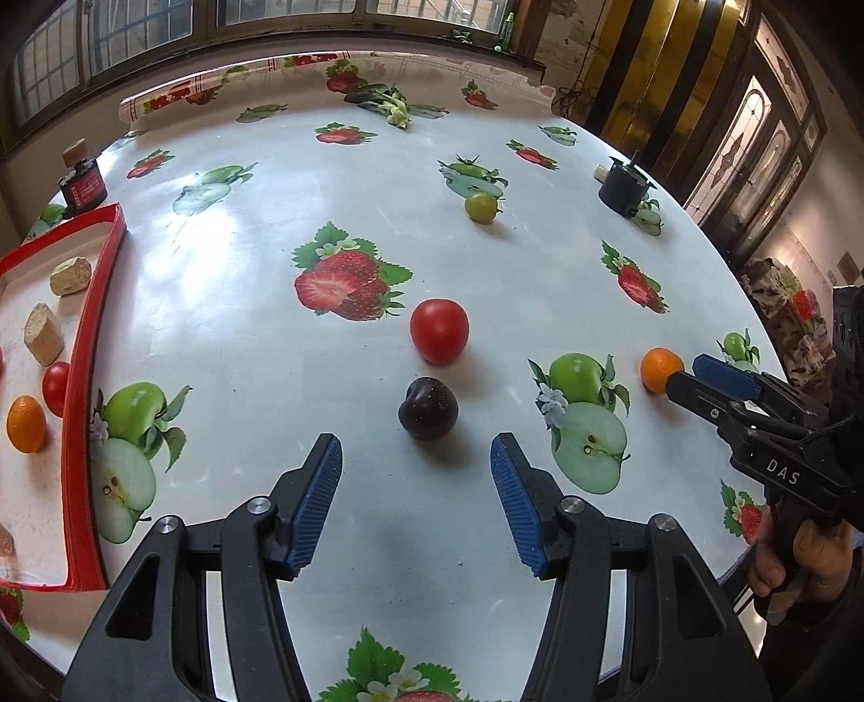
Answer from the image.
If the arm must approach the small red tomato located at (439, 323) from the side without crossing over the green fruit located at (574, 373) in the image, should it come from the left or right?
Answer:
left
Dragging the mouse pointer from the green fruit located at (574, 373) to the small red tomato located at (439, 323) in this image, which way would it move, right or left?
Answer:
left
